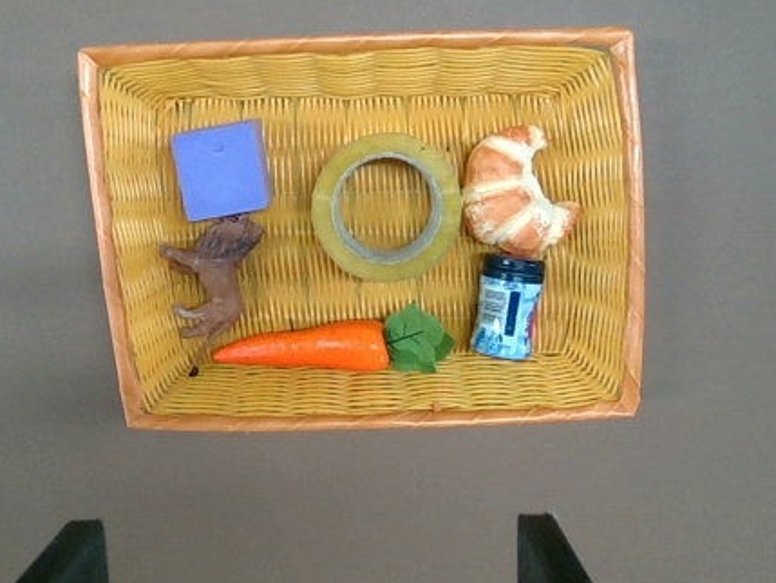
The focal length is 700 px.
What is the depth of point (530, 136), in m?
0.529
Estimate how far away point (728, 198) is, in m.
0.565
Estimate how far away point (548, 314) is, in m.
0.580
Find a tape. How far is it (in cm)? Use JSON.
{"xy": [406, 261], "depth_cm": 54.3}
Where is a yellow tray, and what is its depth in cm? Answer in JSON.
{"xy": [451, 87], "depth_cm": 54.1}
